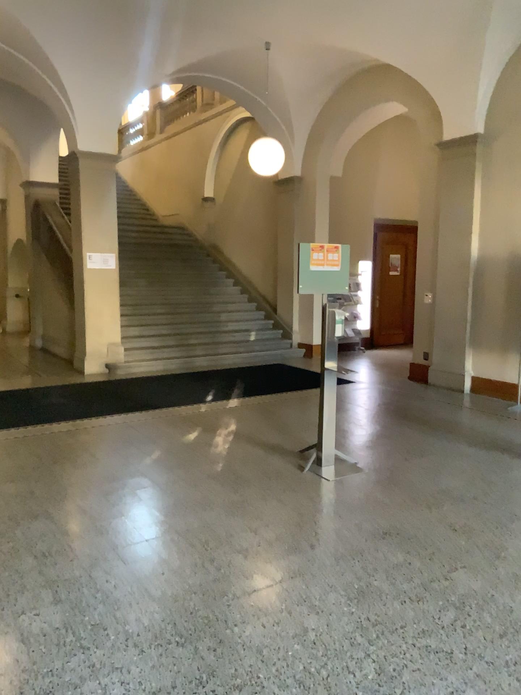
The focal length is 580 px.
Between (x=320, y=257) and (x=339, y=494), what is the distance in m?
1.80

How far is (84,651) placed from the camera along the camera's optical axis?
94.3 inches

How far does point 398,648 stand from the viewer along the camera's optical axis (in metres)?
2.46

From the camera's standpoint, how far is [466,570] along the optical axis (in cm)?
309

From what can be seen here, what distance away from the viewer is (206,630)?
256 centimetres

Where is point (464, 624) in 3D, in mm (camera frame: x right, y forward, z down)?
(928, 2629, 1290)

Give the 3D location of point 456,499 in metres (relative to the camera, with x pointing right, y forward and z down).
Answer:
(1.37, 4.05, 1.11)

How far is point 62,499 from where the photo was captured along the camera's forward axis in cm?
394

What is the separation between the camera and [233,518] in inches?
146

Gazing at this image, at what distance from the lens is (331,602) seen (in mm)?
2781

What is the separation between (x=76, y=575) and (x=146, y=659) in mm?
792

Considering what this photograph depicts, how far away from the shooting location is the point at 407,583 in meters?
2.96

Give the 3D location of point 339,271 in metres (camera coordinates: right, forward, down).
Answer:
(0.64, 4.66, -0.55)

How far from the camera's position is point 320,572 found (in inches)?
120

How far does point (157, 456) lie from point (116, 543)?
5.21ft
